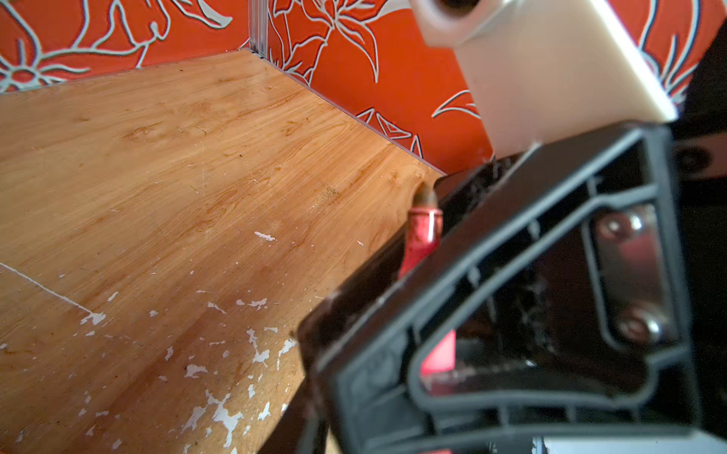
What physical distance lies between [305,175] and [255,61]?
389 millimetres

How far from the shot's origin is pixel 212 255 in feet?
1.038

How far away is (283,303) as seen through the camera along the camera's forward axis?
1.013 ft

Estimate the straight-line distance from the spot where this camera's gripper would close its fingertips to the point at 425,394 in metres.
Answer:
0.049

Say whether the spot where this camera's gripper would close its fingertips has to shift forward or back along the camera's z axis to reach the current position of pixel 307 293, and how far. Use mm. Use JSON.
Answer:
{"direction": "forward", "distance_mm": 231}

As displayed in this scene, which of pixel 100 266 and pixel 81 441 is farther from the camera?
pixel 100 266

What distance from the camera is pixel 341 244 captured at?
387 millimetres

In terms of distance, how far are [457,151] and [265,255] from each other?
0.512 metres

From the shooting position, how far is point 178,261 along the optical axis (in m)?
0.300

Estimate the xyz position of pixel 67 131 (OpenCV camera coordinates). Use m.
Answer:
(-0.422, -0.113, 0.356)

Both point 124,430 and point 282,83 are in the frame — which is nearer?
point 124,430

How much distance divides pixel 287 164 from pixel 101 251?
0.856ft

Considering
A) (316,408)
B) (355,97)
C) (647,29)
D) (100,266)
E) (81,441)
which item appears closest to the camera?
(316,408)

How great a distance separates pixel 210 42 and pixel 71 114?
1.126 ft

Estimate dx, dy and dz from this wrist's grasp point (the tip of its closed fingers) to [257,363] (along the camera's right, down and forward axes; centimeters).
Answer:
(-11.6, 9.0, 17.0)

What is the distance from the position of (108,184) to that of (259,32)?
1.851 feet

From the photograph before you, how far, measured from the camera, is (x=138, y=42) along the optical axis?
0.490m

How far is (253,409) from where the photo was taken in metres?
0.242

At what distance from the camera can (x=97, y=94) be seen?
1.353 ft

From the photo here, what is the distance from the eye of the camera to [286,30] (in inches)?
26.43

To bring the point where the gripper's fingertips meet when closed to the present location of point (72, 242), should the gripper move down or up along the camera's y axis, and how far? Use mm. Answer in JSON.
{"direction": "up", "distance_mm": 26}

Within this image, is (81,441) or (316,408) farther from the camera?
(81,441)

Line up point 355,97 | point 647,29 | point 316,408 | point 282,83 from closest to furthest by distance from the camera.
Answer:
point 316,408
point 647,29
point 282,83
point 355,97

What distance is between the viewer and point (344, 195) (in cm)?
45.4

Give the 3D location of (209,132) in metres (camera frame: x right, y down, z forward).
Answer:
(-0.276, -0.138, 0.440)

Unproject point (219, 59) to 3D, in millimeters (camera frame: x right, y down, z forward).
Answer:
(-347, -343, 588)

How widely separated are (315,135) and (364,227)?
9.13 inches
